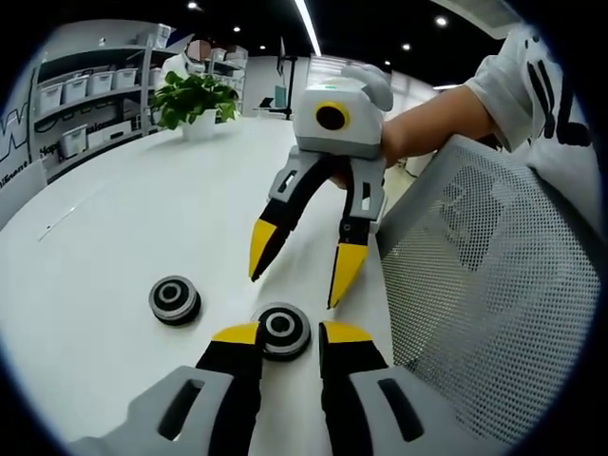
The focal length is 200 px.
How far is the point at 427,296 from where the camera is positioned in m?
0.166

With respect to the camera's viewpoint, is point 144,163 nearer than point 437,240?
No

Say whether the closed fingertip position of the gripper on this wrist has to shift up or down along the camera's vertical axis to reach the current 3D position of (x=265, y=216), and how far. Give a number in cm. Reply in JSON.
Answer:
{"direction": "up", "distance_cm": 7.2}

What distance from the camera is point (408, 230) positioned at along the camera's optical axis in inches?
9.35

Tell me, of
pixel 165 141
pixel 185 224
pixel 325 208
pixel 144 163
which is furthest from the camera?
pixel 165 141

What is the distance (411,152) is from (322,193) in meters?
0.174

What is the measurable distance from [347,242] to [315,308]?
6.5cm

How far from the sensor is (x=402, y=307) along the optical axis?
18.4 centimetres

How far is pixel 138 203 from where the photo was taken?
25.6 centimetres

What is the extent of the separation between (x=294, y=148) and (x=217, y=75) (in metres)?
3.990

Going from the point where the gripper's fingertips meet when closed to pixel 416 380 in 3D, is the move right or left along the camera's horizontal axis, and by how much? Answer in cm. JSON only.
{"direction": "right", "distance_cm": 3.8}

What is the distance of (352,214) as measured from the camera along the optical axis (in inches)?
5.89

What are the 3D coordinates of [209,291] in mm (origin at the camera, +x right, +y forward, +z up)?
(-80, 160, -52)

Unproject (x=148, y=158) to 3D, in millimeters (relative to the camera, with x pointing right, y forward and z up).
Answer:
(-479, 473, 234)

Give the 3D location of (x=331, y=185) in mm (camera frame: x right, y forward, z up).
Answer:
(63, 397, 94)

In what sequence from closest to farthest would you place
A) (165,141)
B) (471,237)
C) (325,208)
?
(471,237) < (325,208) < (165,141)

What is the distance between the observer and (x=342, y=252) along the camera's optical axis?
14.0 cm

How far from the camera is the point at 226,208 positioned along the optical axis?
10.77 inches

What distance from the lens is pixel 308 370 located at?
0.117 m

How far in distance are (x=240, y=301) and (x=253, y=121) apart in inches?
62.12

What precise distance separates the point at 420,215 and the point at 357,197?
0.133m

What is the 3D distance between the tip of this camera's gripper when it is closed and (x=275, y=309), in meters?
0.030

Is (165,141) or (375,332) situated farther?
(165,141)

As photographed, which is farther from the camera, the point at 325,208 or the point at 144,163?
the point at 144,163

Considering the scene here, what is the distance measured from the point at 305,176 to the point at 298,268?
0.296ft

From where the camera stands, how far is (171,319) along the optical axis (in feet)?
0.375

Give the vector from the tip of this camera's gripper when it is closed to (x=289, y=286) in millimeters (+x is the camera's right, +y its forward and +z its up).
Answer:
(-13, 64, 9)
